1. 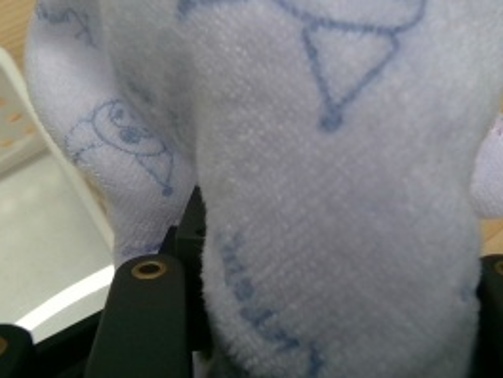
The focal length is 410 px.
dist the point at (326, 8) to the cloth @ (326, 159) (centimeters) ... 2
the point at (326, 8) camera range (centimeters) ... 6
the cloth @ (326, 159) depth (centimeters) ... 6
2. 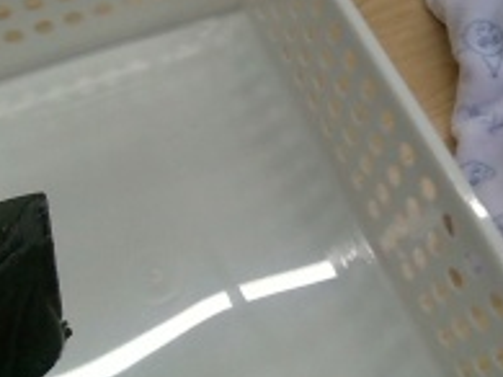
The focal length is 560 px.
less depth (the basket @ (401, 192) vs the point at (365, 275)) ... basket @ (401, 192)
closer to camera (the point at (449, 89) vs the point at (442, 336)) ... point at (442, 336)
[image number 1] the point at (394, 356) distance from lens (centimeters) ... 6
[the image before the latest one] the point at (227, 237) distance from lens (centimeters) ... 7
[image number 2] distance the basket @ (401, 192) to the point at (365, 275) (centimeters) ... 5
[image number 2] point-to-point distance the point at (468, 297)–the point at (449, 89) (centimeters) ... 14
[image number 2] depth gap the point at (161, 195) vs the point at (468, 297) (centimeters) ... 7
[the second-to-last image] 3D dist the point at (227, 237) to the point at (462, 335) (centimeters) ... 4
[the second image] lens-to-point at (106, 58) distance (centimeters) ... 30
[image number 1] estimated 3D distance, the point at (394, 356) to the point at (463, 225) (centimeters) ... 2
